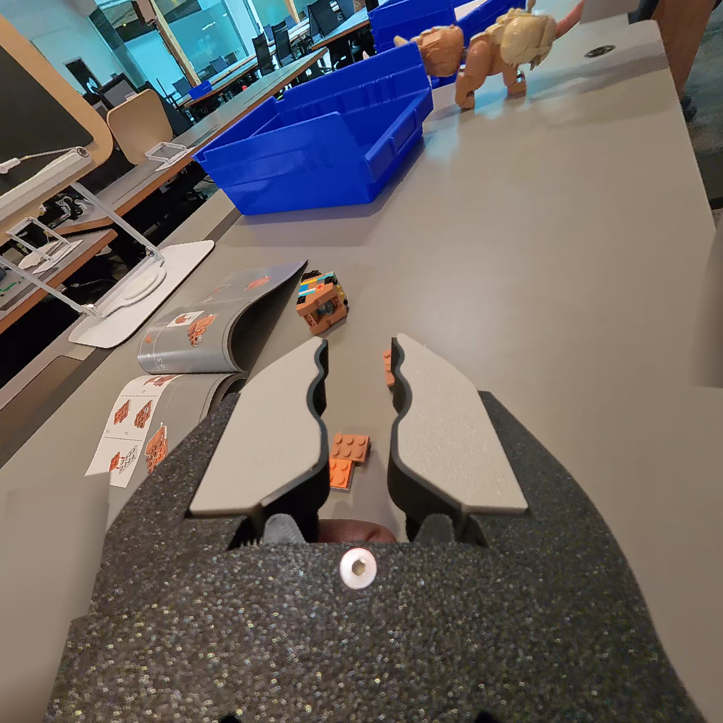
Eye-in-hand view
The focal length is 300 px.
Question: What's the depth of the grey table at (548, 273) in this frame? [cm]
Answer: 22.6

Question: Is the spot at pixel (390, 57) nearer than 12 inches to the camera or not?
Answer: no

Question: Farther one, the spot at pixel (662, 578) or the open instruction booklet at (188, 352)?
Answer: open instruction booklet at (188, 352)

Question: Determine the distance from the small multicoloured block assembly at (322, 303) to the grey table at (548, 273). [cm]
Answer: 17.5

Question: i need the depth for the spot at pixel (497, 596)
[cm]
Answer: 4.7

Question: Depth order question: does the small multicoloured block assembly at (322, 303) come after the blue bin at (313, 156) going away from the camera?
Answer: no

